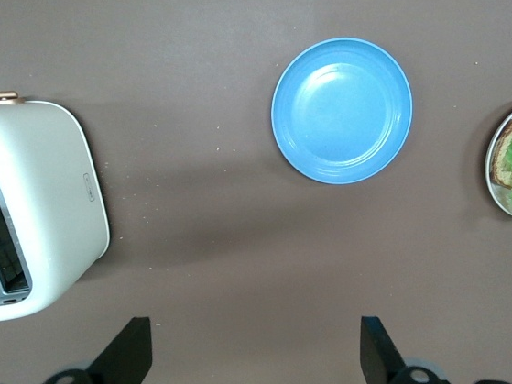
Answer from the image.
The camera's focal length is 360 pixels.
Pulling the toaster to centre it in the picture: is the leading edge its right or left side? Right.
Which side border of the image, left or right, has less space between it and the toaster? Left.
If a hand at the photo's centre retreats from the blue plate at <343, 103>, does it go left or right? Left.
